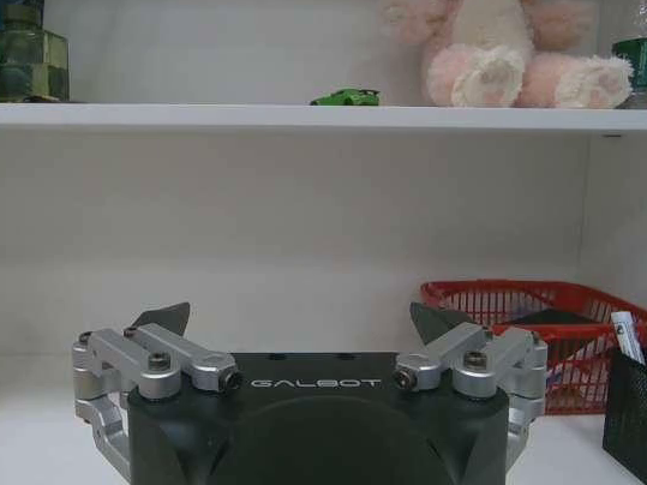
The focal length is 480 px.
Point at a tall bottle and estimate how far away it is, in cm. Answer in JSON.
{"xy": [639, 46], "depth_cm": 52.3}
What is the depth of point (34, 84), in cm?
52.6
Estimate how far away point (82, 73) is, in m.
0.653
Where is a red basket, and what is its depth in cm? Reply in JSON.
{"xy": [580, 347], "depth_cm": 52.8}
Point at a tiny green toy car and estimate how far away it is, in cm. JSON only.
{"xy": [351, 95], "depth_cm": 49.5}
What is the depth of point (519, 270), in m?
0.702
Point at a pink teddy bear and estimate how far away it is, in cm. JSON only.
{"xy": [479, 16], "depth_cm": 54.2}
